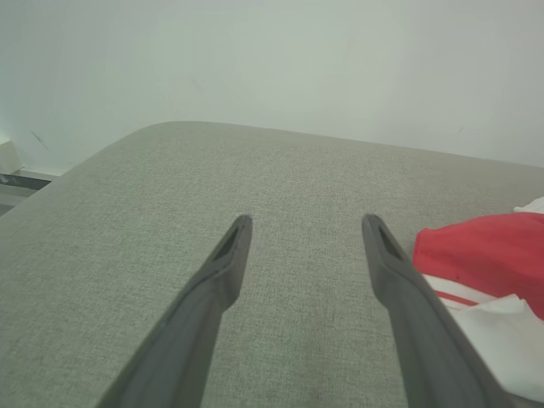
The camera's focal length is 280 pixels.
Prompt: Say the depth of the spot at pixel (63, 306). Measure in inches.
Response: 7.4 in.

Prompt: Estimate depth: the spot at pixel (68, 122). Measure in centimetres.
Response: 72.0 cm.

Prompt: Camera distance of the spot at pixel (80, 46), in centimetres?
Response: 61.8 cm.

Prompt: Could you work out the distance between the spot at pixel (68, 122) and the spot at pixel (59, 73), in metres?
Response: 0.114 m.

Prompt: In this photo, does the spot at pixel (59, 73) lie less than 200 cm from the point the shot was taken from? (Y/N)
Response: Y.

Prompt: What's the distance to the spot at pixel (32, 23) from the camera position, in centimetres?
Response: 61.3 cm.

